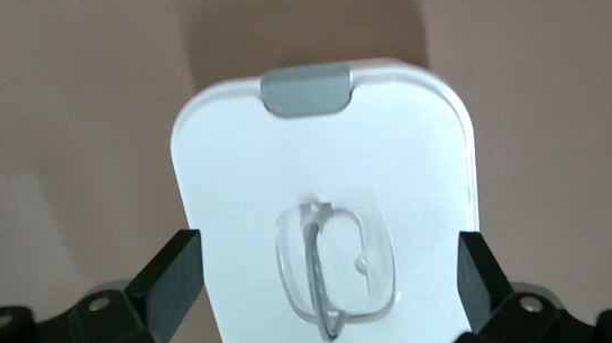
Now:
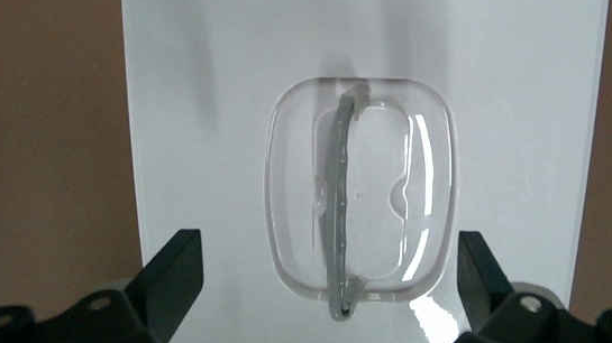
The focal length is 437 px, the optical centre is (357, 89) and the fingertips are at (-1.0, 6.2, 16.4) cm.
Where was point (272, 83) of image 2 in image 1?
[270, 210]
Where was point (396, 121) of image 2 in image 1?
[351, 223]
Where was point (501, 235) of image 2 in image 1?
[429, 281]
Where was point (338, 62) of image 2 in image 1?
[308, 194]
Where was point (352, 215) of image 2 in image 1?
[333, 276]
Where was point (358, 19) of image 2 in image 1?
[315, 170]
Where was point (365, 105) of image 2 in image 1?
[328, 216]
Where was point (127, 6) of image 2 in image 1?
[179, 177]
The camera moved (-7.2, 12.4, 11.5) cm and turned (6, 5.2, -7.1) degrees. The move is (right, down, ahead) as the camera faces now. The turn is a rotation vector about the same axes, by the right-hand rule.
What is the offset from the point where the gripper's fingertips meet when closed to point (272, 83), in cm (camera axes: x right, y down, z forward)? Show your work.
Match in image 1: (270, 210)
Lens distortion: small
Corrected for the turn = (270, 210) rotated by (-6, -5.2, 7.1) degrees = (206, 249)
Parallax in y = 249 - 83 = 166 px
Pixels from centre = 249 - 89 = 160 px
Depth = (focal length * move down - pixels from centre * move ahead) / parallax = (437 * 12.4 - 160 * 11.5) / 166 = (5418.8 - 1840) / 166 = 3578.8 / 166 = 21.6 cm
Right of the camera = (x - centre x) * depth / focal length = (272 - 357) * 21.6 / 437 = -4.2 cm
Down from the camera = (y - centre y) * depth / focal length = (83 - 89) * 21.6 / 437 = -0.3 cm
Offset = (right, down, depth) - fingertips = (-4.2, -0.3, 21.6) - (-1.0, 6.2, 16.4) = (-3.2, -6.5, 5.2) cm
If I closed now, would that point be between the fingertips? no
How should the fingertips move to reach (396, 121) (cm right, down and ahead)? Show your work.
Match in image 1: (351, 223)
Lens distortion: small
Corrected for the turn = (351, 223) rotated by (-6, -5.2, 7.1) degrees = (290, 272)
Parallax in y = 272 - 121 = 151 px
Pixels from centre = 272 - 89 = 183 px
Depth = (focal length * move down - pixels from centre * move ahead) / parallax = (437 * 12.4 - 183 * 11.5) / 151 = (5418.8 - 2104.5) / 151 = 3314.3 / 151 = 21.9 cm
Right of the camera = (x - centre x) * depth / focal length = (396 - 357) * 21.9 / 437 = 2.0 cm
Down from the camera = (y - centre y) * depth / focal length = (121 - 89) * 21.9 / 437 = 1.6 cm
Offset = (right, down, depth) - fingertips = (2.0, 1.6, 21.9) - (-1.0, 6.2, 16.4) = (3.0, -4.6, 5.5) cm
If I closed now, would that point be between the fingertips? no
